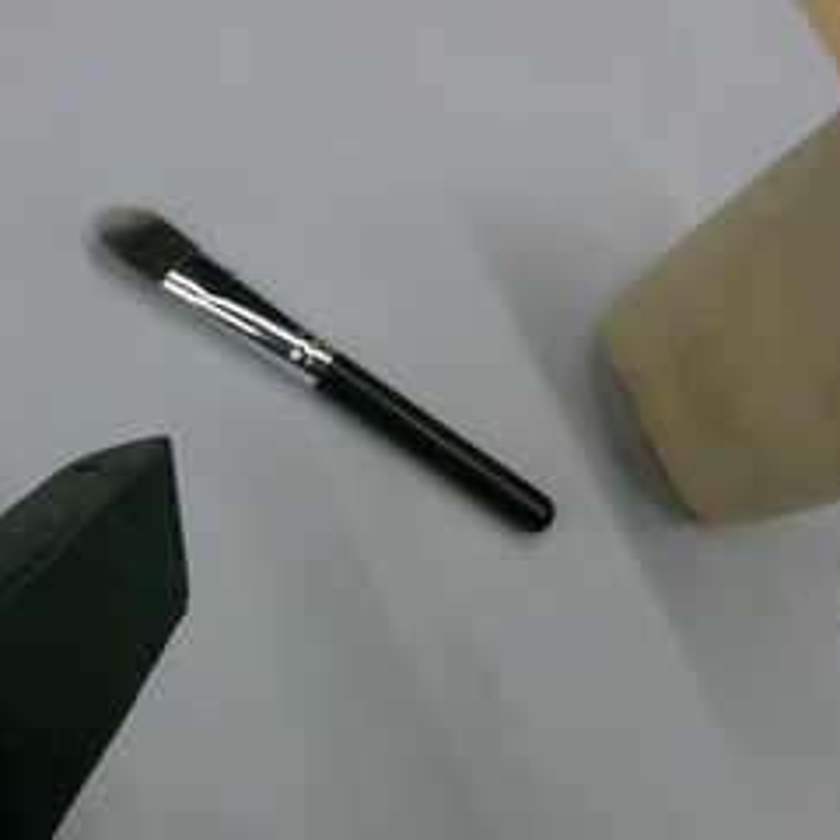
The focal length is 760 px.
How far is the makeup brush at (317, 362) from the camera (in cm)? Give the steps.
Physical span ≈ 14.0 cm
Edge pixels: (107, 215), (548, 524)
Span in pixels = √((548 - 107)² + (524 - 215)²) = 538 px
Distance = focal length · physical span / span in pixels = 760 · 14.0 / 538 = 19.8 cm
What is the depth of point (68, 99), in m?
0.202
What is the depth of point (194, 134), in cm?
21.3
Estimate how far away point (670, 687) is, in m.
0.212
